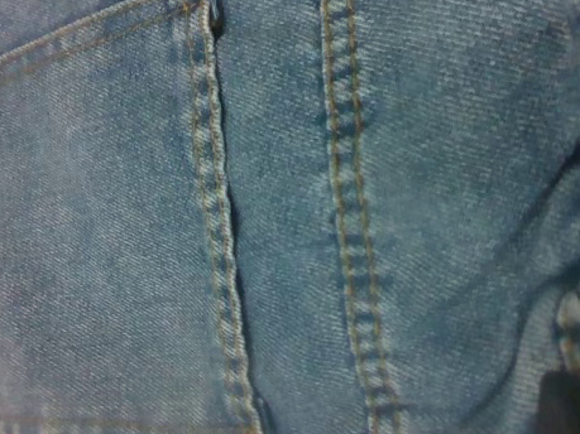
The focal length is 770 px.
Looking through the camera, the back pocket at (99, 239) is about 20 cm away.
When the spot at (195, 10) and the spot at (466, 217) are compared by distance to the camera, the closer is the spot at (466, 217).
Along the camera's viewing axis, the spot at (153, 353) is 20 cm out.
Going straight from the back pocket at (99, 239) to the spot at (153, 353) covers 3 cm.
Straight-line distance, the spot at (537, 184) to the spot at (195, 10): 9 cm.
